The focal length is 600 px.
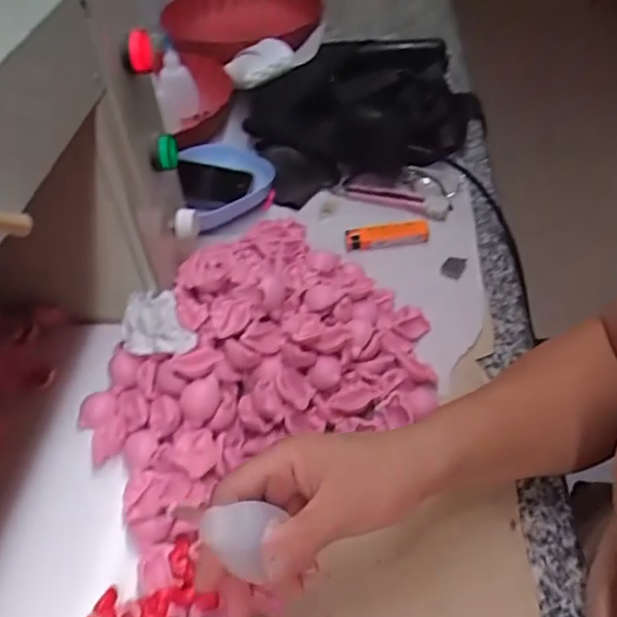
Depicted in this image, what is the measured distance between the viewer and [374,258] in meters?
0.568

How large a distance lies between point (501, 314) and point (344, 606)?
0.901 feet

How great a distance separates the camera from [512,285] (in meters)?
0.540

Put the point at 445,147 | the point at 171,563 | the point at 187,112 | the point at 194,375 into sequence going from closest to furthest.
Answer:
the point at 171,563, the point at 194,375, the point at 445,147, the point at 187,112

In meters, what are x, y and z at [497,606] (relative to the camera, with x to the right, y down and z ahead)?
(0.113, 0.178, 0.358)

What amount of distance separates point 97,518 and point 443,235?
0.398m

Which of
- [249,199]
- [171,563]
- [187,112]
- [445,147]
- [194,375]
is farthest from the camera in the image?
[187,112]

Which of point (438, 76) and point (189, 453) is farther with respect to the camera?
point (438, 76)

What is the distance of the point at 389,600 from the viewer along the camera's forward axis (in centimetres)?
36.2

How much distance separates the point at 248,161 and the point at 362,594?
0.465 meters

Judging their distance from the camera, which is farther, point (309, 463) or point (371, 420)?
point (371, 420)

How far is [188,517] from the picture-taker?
37.8cm

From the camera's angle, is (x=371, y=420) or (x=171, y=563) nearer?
(x=171, y=563)

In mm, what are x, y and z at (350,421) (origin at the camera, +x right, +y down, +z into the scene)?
(30, 81, 429)

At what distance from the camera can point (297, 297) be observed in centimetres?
45.7

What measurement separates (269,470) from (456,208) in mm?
399

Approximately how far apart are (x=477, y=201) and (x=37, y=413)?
456 millimetres

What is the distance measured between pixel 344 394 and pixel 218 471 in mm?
105

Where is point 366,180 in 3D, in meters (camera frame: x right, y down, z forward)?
(0.062, -0.137, 0.644)

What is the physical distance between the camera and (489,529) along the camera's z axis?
15.42 inches

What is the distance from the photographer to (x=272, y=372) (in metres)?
0.438

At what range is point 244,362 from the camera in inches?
17.04

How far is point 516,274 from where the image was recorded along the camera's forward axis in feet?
1.800
